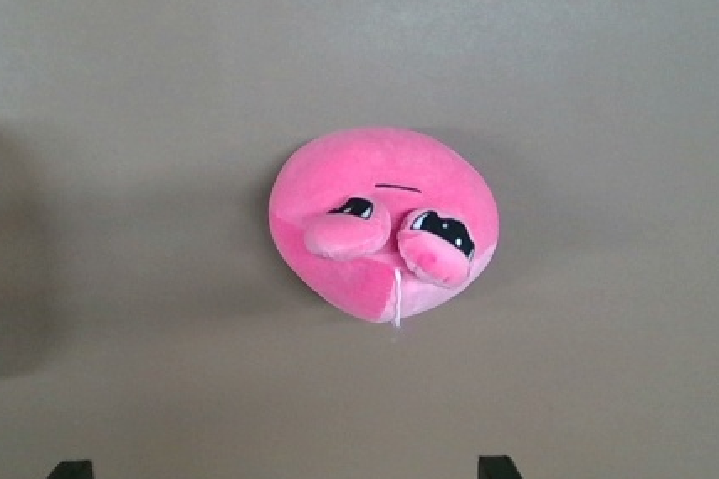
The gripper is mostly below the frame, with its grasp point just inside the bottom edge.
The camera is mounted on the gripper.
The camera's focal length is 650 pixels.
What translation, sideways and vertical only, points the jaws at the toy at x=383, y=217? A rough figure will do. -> right 50 millimeters, up 37 millimeters
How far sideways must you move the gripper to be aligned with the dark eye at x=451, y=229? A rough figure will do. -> right 97 millimeters
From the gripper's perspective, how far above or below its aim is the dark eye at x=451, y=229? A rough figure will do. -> up 29 millimeters
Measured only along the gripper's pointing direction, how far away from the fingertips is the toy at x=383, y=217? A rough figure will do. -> 287 millimeters
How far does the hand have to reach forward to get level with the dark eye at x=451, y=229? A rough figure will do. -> 289 millimeters
